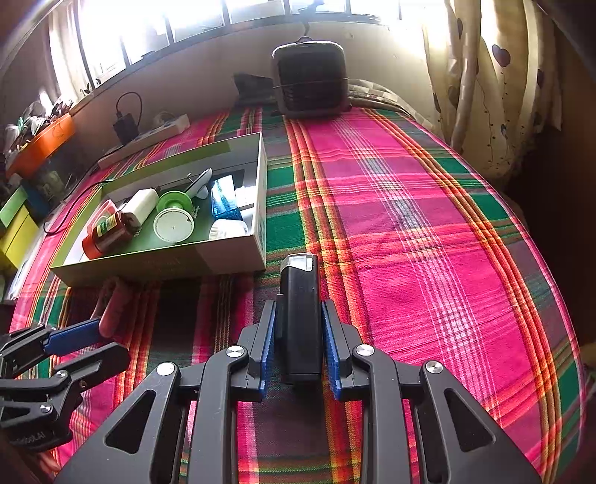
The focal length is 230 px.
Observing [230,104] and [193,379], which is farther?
[230,104]

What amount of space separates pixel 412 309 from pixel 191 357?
5.37 inches

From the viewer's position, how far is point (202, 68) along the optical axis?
374mm

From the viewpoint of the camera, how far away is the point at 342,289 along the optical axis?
13.6cm

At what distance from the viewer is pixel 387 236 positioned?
0.515 ft

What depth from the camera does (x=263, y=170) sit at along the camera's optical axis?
0.198 meters

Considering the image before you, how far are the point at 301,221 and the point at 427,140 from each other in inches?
9.35

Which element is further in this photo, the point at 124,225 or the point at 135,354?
the point at 124,225

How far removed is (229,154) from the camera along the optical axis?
225 mm

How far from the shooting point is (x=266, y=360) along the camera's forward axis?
7.8cm

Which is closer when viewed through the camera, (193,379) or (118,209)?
(193,379)

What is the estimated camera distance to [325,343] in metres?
0.098

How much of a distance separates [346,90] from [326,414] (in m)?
0.397

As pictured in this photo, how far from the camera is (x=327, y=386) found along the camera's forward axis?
0.101 m

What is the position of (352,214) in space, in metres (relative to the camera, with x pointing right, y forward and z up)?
(0.044, 0.175, 0.028)

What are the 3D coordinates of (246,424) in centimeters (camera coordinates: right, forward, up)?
(-2.6, 9.1, -9.0)

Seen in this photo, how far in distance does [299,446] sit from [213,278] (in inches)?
4.72
